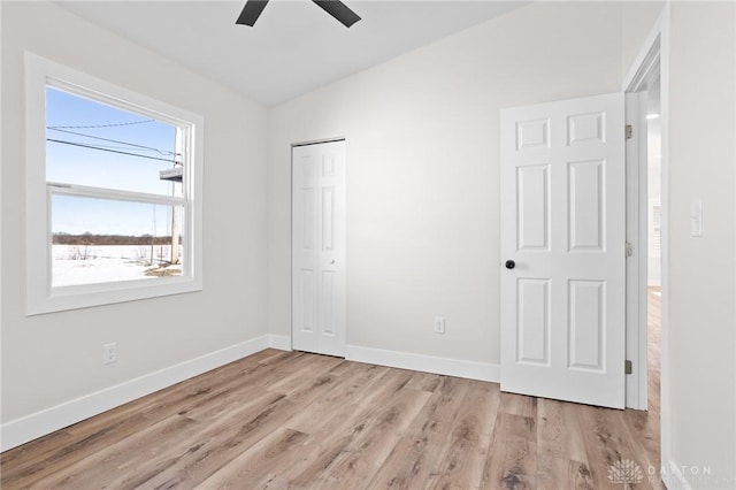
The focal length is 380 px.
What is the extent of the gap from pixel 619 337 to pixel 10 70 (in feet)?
13.0

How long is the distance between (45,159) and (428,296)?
2.78 m

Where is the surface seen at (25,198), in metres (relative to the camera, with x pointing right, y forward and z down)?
(-1.90, 2.12, -0.26)

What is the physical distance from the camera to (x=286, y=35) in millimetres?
2928

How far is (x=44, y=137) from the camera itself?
2201 millimetres

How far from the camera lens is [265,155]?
3.99 meters

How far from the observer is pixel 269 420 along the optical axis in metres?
2.38

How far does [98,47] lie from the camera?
246 cm

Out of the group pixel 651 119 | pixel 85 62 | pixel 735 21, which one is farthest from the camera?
pixel 651 119

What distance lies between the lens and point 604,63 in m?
2.68

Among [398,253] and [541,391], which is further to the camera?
[398,253]

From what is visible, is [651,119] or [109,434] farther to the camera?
[651,119]

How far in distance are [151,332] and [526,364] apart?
2784 millimetres

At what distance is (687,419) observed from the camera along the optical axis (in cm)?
156

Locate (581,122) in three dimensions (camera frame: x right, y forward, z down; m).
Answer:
(1.49, 2.65, -0.85)

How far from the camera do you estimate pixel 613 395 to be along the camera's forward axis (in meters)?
2.57

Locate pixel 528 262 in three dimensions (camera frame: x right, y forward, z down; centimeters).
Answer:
(118, 280, 13)

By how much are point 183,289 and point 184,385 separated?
0.75 metres

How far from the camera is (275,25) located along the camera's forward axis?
281 centimetres

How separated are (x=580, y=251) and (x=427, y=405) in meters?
1.51

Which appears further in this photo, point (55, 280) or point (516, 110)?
point (516, 110)

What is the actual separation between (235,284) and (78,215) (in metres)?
1.43

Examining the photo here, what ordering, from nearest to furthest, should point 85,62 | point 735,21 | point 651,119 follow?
1. point 735,21
2. point 85,62
3. point 651,119
